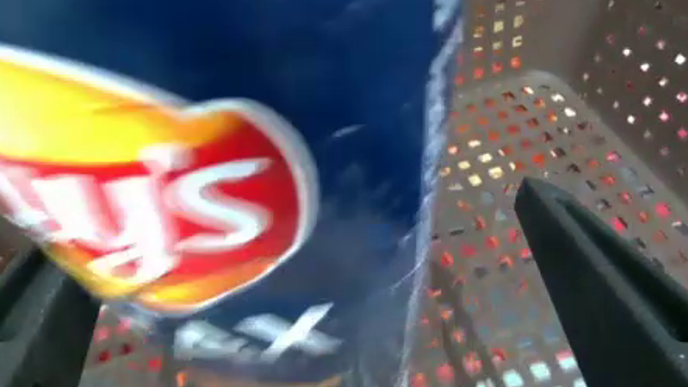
By my estimate, the spot at pixel (545,167) is 26.8 cm from the camera.
Of the spot at pixel (152,292) and the spot at pixel (542,205), the one with the larger depth is the spot at pixel (542,205).
Between the spot at pixel (674,181) and the spot at pixel (597,339), the one that comes first in depth is the spot at pixel (597,339).
The camera is separated from the spot at pixel (659,355) by 8.0 cm.
Measured from the camera, the spot at pixel (306,313) is 7.7 cm away.
